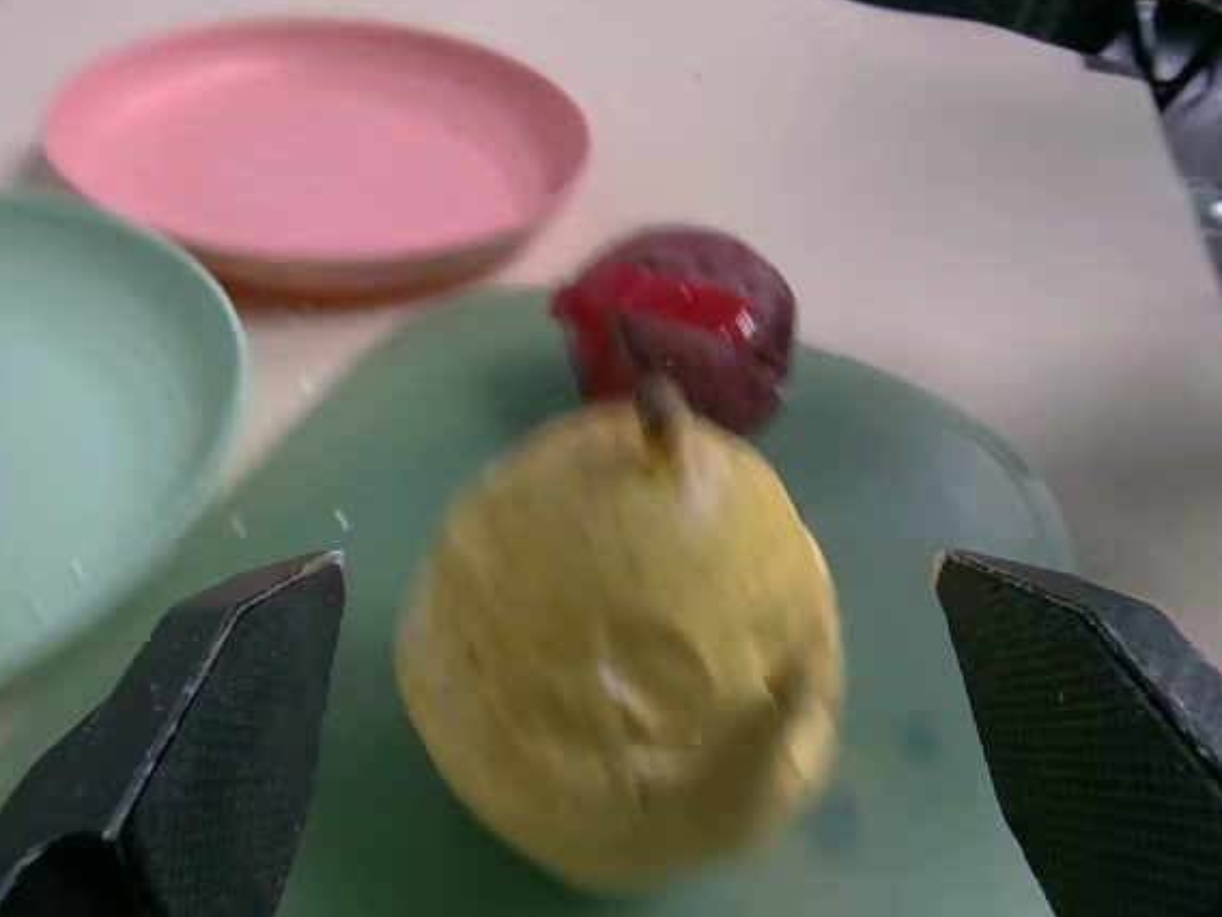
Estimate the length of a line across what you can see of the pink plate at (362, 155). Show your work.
Actual size ≈ 19.0 cm
Edge pixels: (44, 140), (581, 166)
Size in the image = √((581 - 44)² + (166 - 140)²) = 538 px
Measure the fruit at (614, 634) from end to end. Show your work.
Actual size ≈ 6.4 cm
Edge pixels: (512, 454), (736, 849)
Size in the image = √((736 - 512)² + (849 - 454)²) = 454 px
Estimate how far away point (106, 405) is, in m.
0.223
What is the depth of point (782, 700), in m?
0.114
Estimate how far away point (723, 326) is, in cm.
20.4
